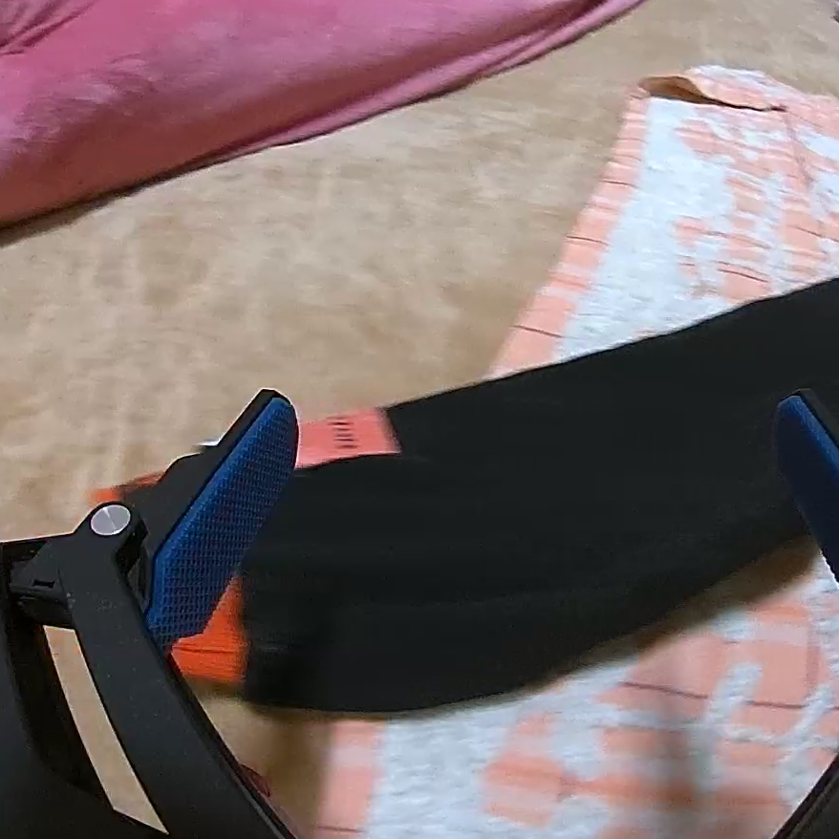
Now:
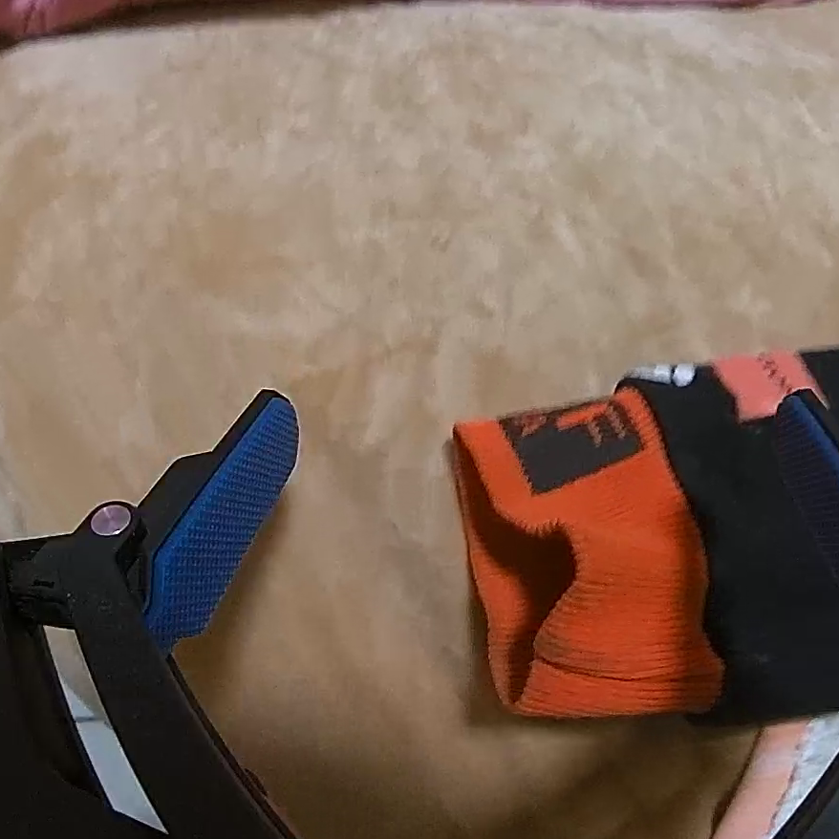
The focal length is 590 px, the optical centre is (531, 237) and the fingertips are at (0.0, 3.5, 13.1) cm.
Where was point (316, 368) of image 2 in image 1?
[45, 472]
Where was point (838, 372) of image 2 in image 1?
[424, 418]
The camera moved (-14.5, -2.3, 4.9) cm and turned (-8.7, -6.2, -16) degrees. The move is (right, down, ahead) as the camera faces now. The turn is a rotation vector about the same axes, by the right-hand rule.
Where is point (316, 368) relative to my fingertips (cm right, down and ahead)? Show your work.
Same point in image 1: (45, 472)
Lens distortion: too large to triangulate
Depth ≈ 15.6 cm
Right of the camera ≈ -6.1 cm
Down from the camera ≈ 3.7 cm
Offset = (right, down, depth) - fingertips = (-6.1, 3.7, 15.6) - (0.0, 3.5, 13.1) = (-6.1, 0.2, 2.5) cm
Would the fingertips close on that exact spot? no
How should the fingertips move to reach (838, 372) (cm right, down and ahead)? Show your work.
Same point in image 1: (424, 418)
Lens distortion: too large to triangulate
Depth ≈ 19.3 cm
Right of the camera ≈ 11.4 cm
Down from the camera ≈ 5.0 cm
Offset = (right, down, depth) - fingertips = (11.4, 5.0, 19.3) - (0.0, 3.5, 13.1) = (11.4, 1.5, 6.2) cm
Would the fingertips close on that exact spot? no
